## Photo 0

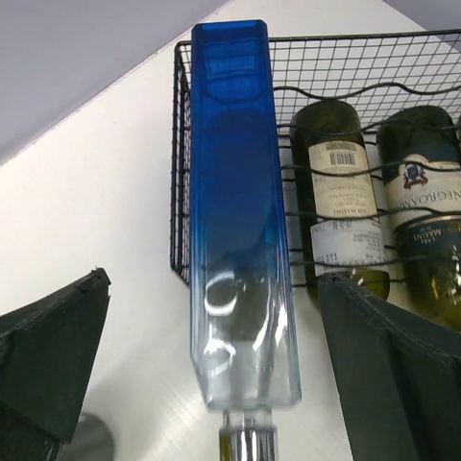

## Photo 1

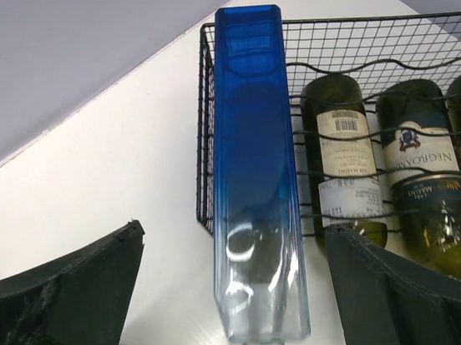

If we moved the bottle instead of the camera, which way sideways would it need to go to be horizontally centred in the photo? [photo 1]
Left.
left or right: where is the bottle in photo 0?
Right.
